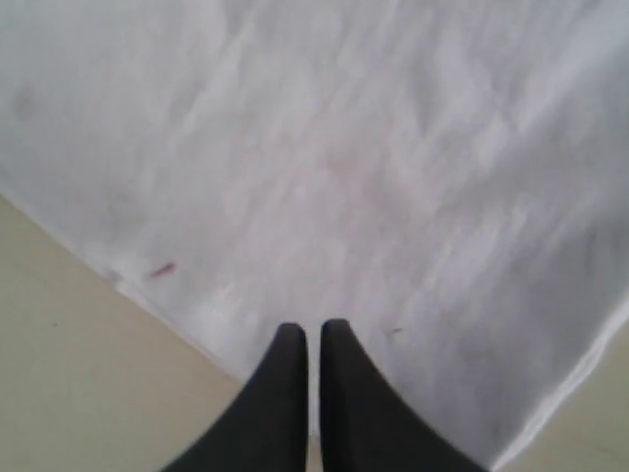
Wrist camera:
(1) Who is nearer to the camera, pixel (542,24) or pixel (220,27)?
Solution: pixel (542,24)
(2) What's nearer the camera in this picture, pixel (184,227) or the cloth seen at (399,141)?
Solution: cloth seen at (399,141)
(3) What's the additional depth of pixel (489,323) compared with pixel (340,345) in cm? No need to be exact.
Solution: 4
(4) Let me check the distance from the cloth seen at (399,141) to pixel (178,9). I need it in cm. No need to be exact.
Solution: 8
